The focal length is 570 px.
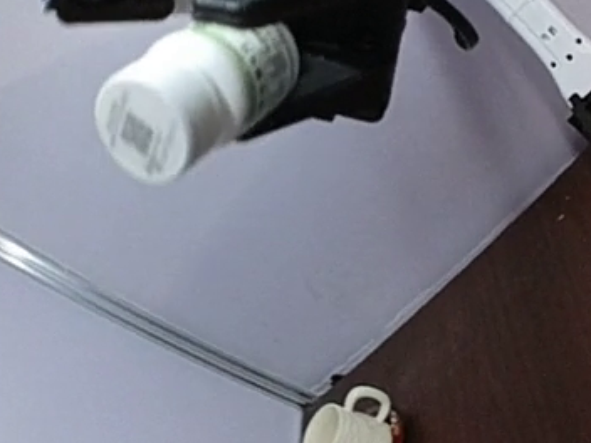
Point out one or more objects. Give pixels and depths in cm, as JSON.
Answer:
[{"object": "white bottle", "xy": [192, 96], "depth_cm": 10.7}]

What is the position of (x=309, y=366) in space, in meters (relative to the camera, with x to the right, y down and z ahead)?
(0.025, 0.273, 1.040)

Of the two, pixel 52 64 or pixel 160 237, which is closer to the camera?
pixel 52 64

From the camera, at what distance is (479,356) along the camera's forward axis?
0.66 metres

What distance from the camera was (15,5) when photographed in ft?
2.27

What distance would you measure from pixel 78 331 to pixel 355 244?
499mm

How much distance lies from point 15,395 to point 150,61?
827 millimetres

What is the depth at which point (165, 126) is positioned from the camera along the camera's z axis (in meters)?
0.11

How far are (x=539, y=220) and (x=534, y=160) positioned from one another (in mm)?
107

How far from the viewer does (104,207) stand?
0.88 m

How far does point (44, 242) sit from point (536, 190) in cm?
81.6

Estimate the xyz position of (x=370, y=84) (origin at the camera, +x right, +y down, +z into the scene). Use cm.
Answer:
(2.4, -4.5, 18.1)

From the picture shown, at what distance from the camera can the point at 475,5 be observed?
2.078 ft

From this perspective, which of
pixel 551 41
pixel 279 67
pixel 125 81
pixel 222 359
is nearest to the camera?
pixel 125 81

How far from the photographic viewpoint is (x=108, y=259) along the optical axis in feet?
3.08

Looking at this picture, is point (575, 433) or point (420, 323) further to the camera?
point (420, 323)

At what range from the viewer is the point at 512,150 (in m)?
0.74

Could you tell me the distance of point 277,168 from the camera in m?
0.80
